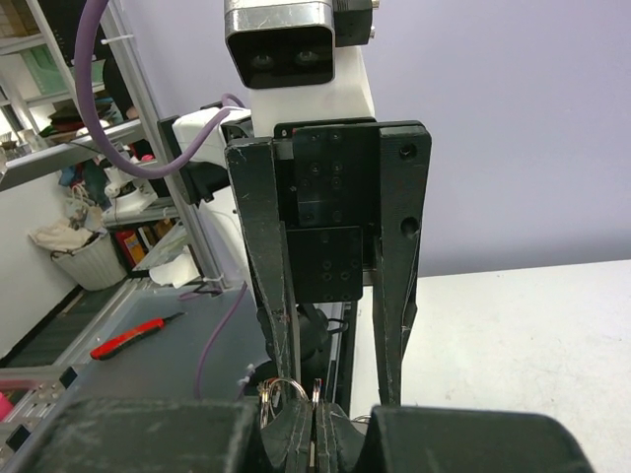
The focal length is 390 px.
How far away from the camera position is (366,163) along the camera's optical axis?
6.64 inches

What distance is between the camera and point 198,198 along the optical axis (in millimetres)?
522

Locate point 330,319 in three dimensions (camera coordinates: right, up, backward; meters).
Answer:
(0.032, -0.156, -0.718)

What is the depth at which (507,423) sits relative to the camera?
37 mm

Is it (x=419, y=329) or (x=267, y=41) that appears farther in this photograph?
(x=419, y=329)

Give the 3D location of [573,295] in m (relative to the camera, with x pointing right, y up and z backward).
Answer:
(0.444, -0.103, -0.657)

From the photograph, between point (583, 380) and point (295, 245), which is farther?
point (583, 380)

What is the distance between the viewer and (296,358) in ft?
0.521

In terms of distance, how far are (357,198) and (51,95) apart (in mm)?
2979

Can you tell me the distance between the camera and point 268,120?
0.182 meters

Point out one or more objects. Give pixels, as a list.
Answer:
- keyring (278, 393)

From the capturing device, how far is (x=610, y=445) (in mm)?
437

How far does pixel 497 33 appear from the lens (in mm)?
594

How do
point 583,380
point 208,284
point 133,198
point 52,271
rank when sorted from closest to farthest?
1. point 583,380
2. point 208,284
3. point 133,198
4. point 52,271

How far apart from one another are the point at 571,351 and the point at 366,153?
56.4cm

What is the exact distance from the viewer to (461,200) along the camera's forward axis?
29.17 inches

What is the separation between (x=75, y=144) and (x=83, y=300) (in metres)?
2.159

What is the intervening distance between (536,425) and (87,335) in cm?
96.9
